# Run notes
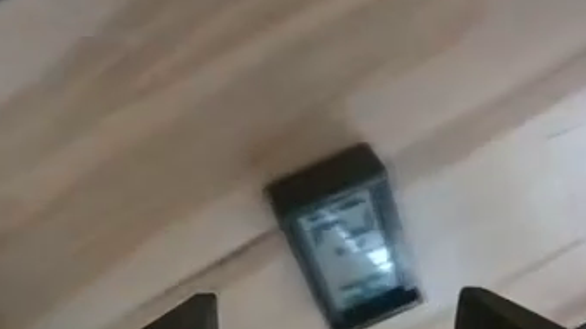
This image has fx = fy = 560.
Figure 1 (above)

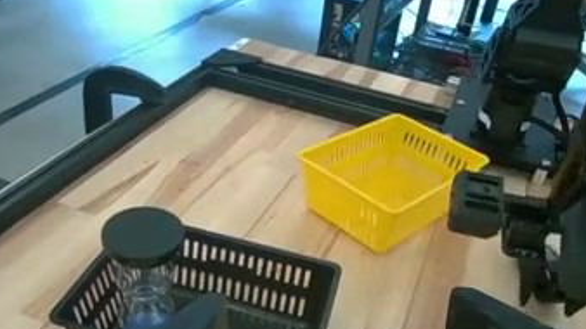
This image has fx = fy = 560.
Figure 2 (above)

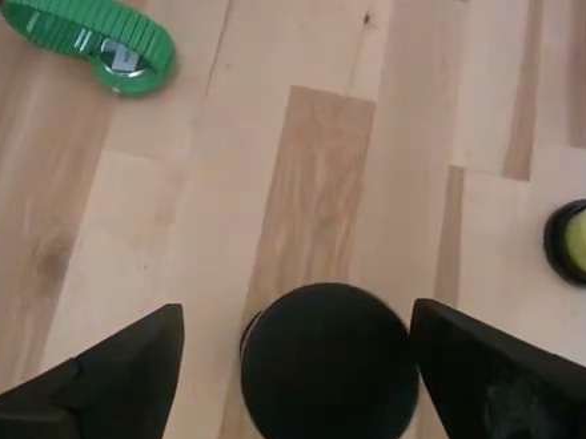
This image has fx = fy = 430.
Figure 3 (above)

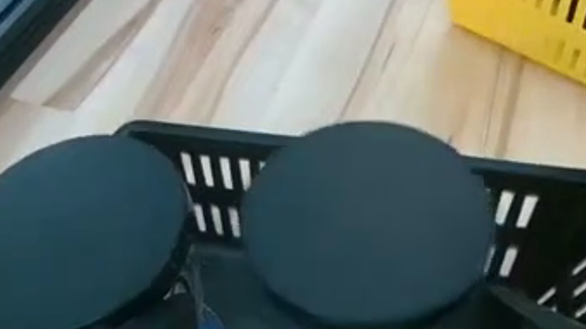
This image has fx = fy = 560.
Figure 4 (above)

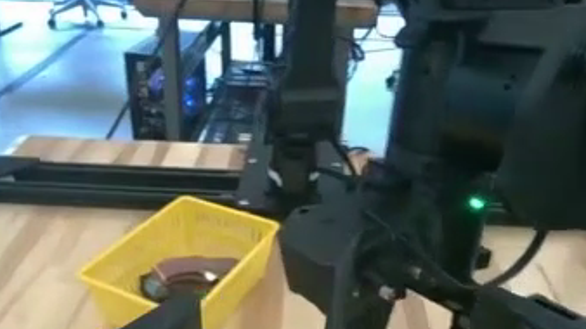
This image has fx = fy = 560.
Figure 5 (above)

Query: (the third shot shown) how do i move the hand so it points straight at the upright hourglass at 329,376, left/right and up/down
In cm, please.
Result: right 0.6, down 1.2
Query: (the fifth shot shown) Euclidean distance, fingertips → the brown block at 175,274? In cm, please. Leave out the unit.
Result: 39.0
